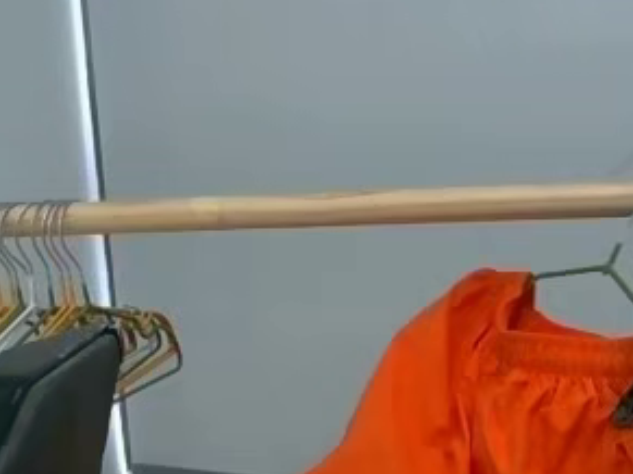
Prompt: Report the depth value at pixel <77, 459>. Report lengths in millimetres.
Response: It's 87 mm away.

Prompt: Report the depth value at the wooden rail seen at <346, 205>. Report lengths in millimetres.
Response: It's 712 mm away.

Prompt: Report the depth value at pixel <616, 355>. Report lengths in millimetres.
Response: It's 557 mm away.

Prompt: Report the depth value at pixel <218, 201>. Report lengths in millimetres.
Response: It's 731 mm away.

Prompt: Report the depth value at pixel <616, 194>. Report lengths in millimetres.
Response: It's 630 mm away.

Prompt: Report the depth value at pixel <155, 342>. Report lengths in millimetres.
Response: It's 869 mm away.

